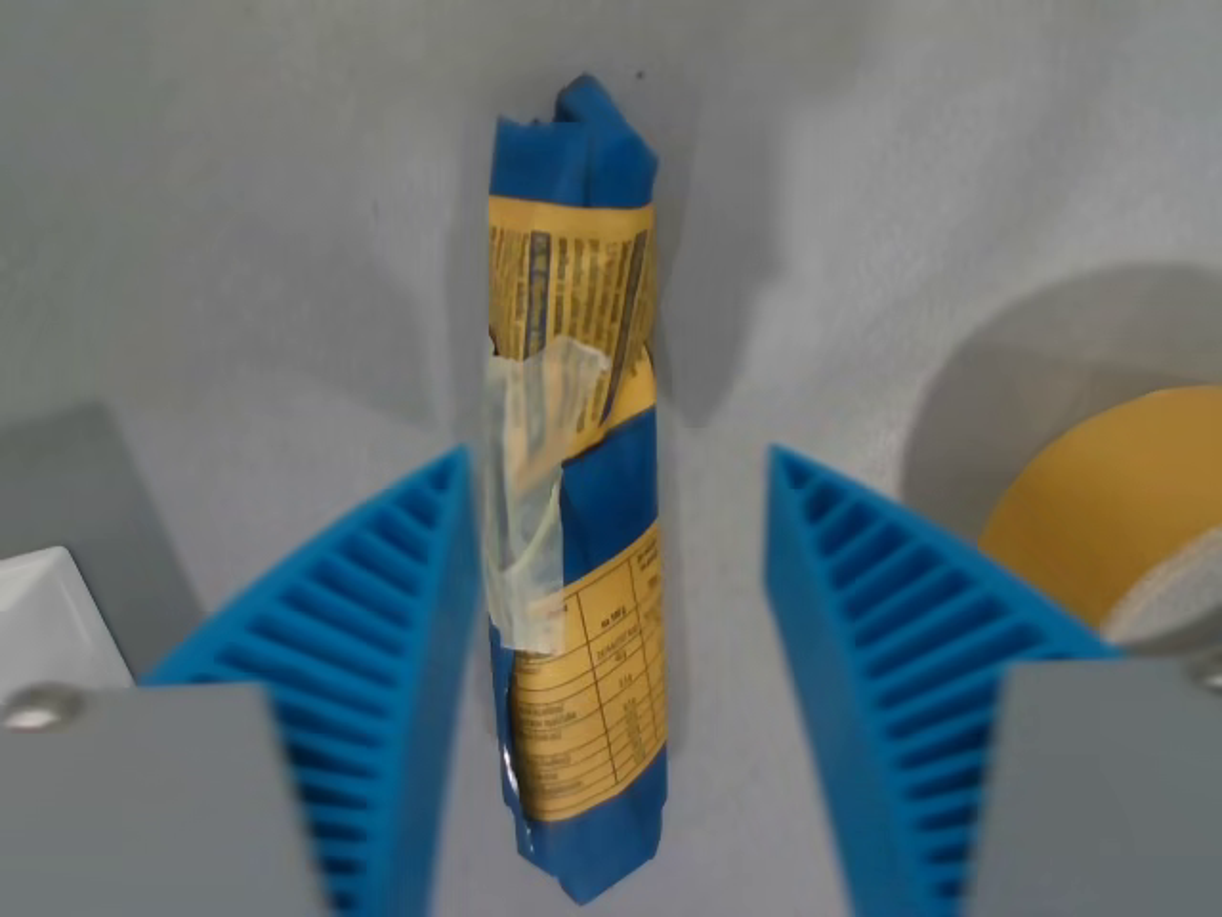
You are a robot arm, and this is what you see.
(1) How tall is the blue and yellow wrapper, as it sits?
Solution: It stands 36 mm high.
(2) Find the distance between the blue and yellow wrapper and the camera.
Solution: 215 mm.
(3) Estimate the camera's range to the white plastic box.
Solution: Close to 226 mm.
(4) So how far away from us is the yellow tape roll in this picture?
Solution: The camera is 204 mm from the yellow tape roll.
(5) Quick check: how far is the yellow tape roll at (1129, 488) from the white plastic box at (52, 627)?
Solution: Just about 203 mm.
